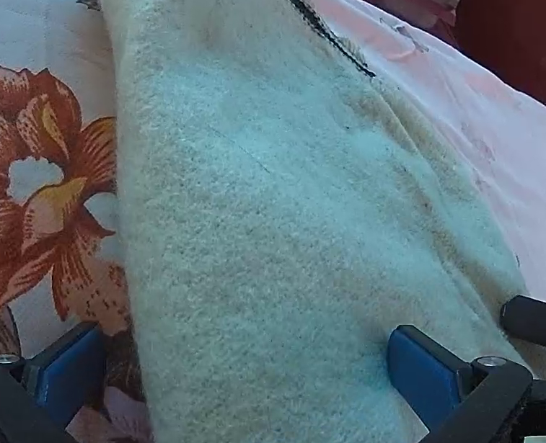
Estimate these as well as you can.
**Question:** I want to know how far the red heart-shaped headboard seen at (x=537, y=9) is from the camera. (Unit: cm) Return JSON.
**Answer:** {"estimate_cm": 137.0}

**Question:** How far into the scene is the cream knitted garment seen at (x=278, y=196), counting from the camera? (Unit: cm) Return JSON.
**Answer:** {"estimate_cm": 16.4}

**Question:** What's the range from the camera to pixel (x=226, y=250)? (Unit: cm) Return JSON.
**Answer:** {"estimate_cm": 14.4}

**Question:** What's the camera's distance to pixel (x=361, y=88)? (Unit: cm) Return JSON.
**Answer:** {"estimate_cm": 24.5}

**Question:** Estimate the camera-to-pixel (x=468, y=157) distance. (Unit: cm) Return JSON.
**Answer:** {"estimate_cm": 42.4}

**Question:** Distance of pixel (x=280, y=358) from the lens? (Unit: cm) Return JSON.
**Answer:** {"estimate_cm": 13.2}

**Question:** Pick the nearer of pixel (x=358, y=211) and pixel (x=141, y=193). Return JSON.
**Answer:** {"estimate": "pixel (x=141, y=193)"}

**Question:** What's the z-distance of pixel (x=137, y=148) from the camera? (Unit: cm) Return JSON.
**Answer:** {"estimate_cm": 15.4}

